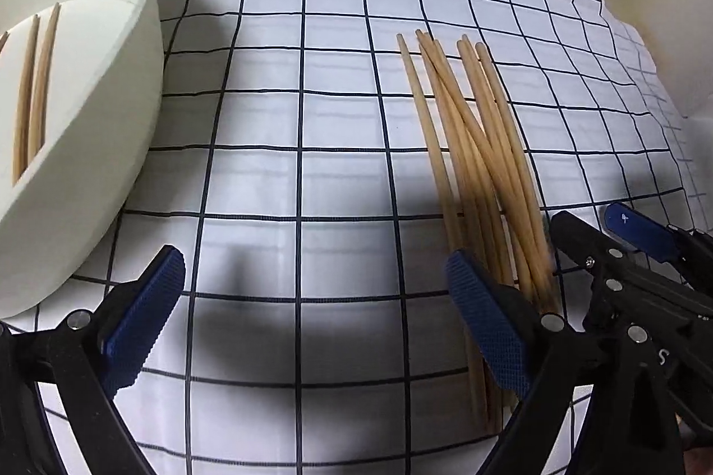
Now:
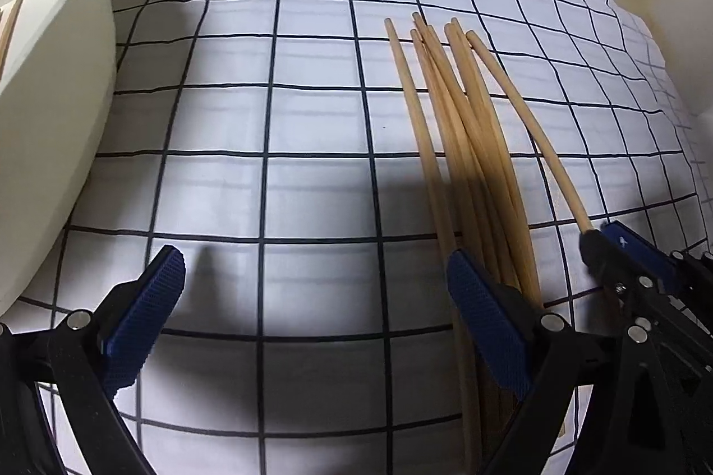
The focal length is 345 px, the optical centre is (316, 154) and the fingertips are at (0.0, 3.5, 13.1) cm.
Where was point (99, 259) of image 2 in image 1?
[153, 238]
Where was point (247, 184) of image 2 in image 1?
[284, 173]
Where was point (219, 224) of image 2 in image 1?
[262, 205]
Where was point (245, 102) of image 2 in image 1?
[280, 105]
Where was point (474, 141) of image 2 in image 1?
[476, 139]
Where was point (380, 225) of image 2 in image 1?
[396, 206]
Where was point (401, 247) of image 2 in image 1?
[413, 224]
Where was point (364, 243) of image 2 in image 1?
[383, 221]
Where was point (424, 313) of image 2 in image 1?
[434, 279]
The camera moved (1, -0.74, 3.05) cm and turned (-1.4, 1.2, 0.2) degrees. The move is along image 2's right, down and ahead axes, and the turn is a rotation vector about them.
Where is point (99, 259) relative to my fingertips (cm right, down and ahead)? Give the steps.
Same point in image 1: (153, 238)
Lens distortion: too large to triangulate
Depth by eye: about 12.1 cm
Right of the camera: about -9.3 cm
Down from the camera: about 4.5 cm
Offset = (right, down, depth) - fingertips = (-9.3, 4.5, 12.1) - (0.0, 3.5, 13.1) = (-9.3, 1.0, -1.0) cm
Between the fingers? no
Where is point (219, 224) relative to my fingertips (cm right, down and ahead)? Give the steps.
Same point in image 1: (262, 205)
Lens distortion: too large to triangulate
Depth by eye: about 13.5 cm
Right of the camera: about -4.0 cm
Down from the camera: about 2.8 cm
Offset = (right, down, depth) - fingertips = (-4.0, 2.8, 13.5) - (0.0, 3.5, 13.1) = (-4.0, -0.7, 0.4) cm
Between the fingers? maybe
